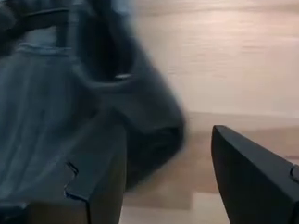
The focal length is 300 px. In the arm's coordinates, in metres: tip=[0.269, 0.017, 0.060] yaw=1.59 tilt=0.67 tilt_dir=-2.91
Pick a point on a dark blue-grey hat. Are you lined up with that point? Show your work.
Dark blue-grey hat: at (9, 104)
Going straight down, the gripper lands at: (176, 152)
Offset right in the image ~ -0.105 m
Offset up in the image ~ 0.033 m
Image right, in the arm's axes = (cos(yaw), sin(yaw)) = (cos(1.59), sin(1.59)) = (-0.019, 1.000)
Image up, in the arm's axes = (-sin(yaw), cos(yaw)) = (-1.000, -0.019)
Move = offset right * image right + offset up * image up = -0.105 * (-0.019, 1.000) + 0.033 * (-1.000, -0.019) = (-0.031, -0.106) m
Goal = tip + move = (0.269, 0.017) + (-0.031, -0.106) = (0.238, -0.089) m
Distance to move = sqrt((-0.031)**2 + (-0.106)**2) = 0.110 m
Lined up (within 0.02 m)? 0.110 >= 0.02, so no
